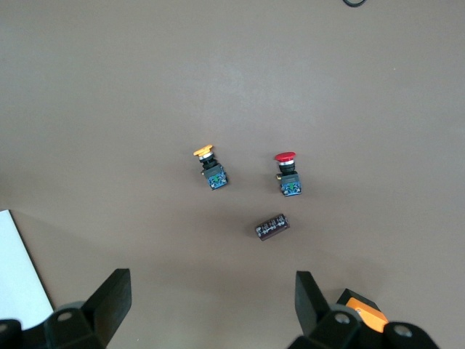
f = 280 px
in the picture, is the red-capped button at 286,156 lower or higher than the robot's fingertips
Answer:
Higher.
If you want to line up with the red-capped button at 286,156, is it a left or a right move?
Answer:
Right.
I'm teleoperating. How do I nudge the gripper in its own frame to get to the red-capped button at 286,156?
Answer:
Right: 110 millimeters, up: 53 millimeters, forward: 360 millimeters.
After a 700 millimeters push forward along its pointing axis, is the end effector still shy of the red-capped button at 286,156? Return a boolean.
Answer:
False
